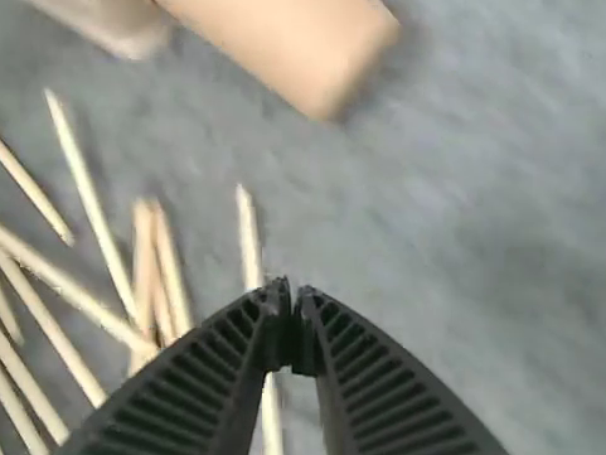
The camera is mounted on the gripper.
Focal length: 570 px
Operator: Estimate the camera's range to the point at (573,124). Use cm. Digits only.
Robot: 25.1
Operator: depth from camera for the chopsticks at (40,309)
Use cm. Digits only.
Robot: 24.8
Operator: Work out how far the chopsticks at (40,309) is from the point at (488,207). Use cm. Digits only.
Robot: 19.7
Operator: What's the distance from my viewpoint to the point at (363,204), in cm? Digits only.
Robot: 25.2
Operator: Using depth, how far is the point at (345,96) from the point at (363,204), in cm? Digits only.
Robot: 5.2
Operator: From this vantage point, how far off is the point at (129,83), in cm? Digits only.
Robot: 27.1
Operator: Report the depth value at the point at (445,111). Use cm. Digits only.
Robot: 25.6
